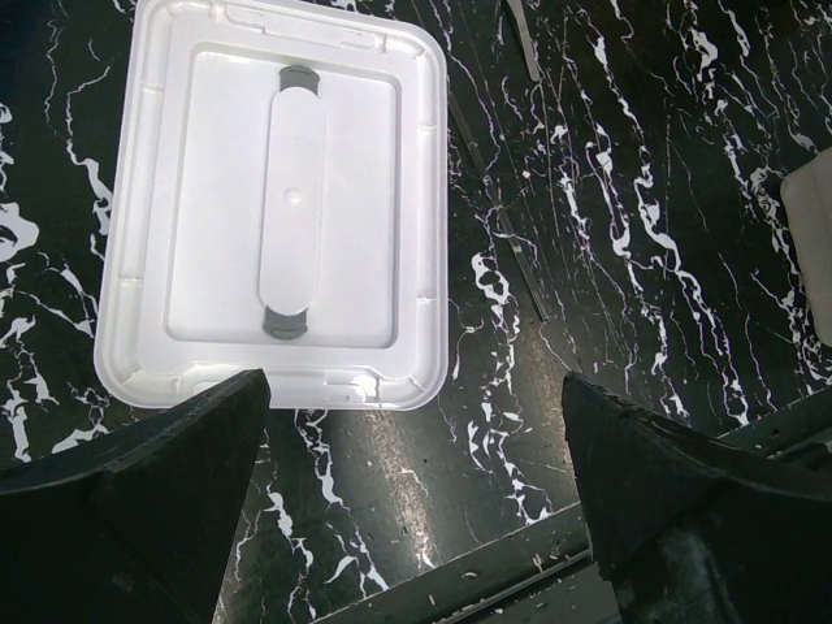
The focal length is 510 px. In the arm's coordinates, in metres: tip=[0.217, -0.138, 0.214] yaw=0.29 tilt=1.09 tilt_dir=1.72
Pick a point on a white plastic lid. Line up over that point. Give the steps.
White plastic lid: at (278, 243)
Going straight down, the gripper lands at: (335, 405)
Offset right in the image: about -0.043 m
Offset up in the image: about 0.107 m
Image right, in the arm's axes = (cos(yaw), sin(yaw)) = (cos(0.29), sin(0.29)) = (0.958, 0.286)
Image up, in the arm's axes = (-sin(yaw), cos(yaw)) = (-0.286, 0.958)
Move = offset right * image right + offset up * image up = -0.043 * (0.958, 0.286) + 0.107 * (-0.286, 0.958) = (-0.072, 0.090) m
New position = tip + move = (0.217, -0.138) + (-0.072, 0.090) = (0.145, -0.048) m
Distance to move = sqrt((-0.072)^2 + 0.090^2) = 0.115 m
Already lined up (within 0.02 m)? 0.115 >= 0.02, so no
